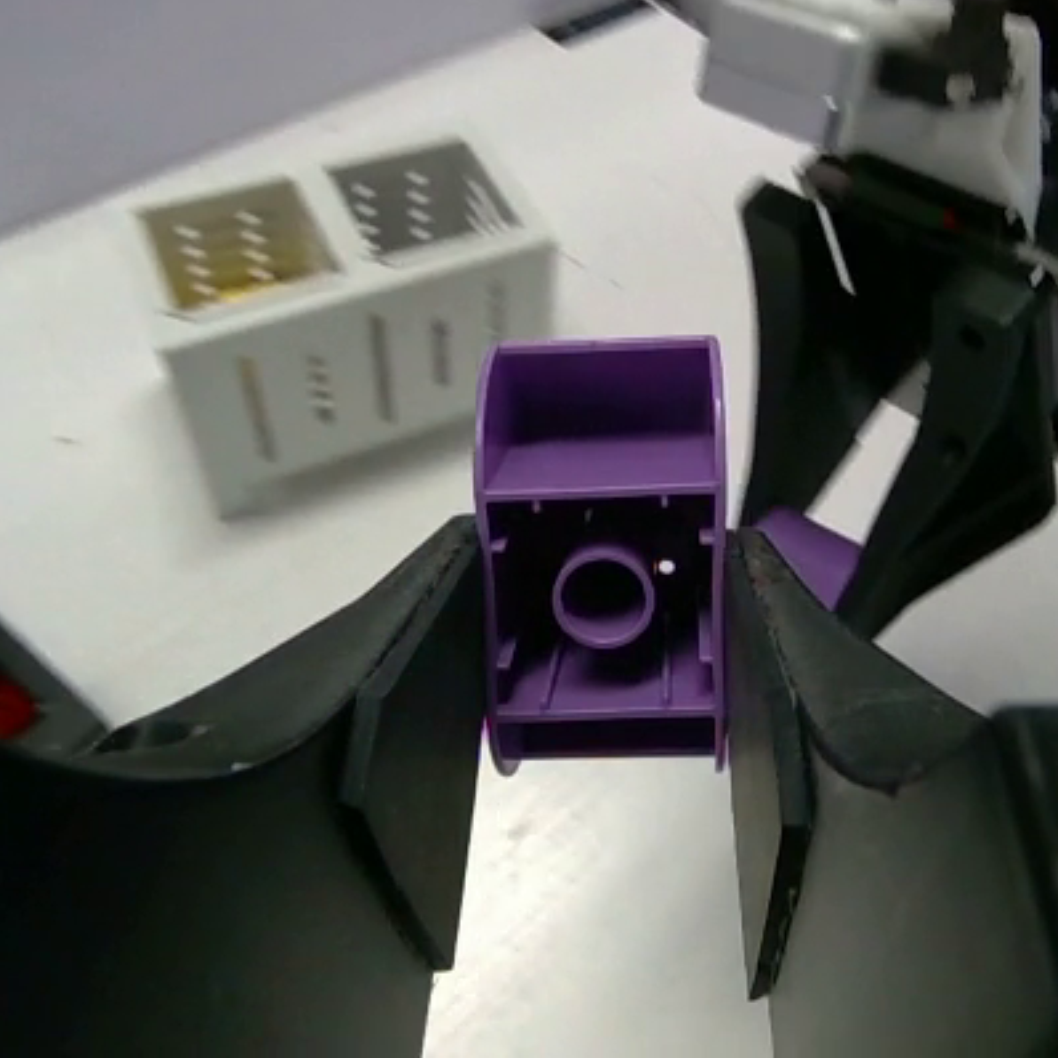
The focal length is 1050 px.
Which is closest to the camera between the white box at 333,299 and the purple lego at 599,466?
purple lego
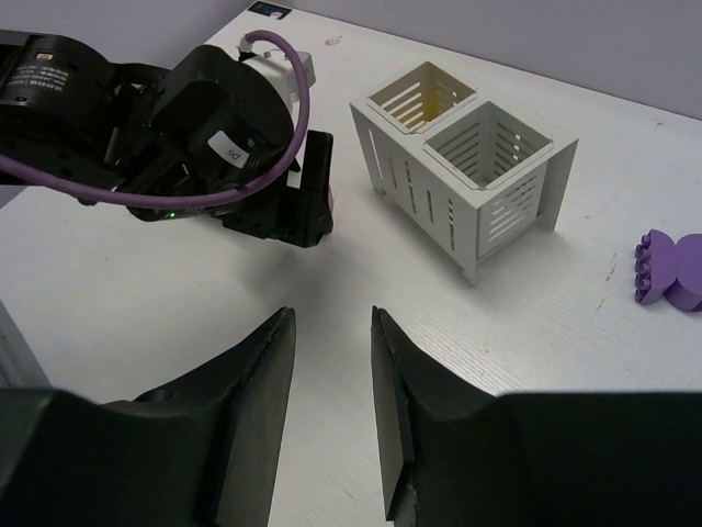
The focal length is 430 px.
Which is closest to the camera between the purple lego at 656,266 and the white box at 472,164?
purple lego
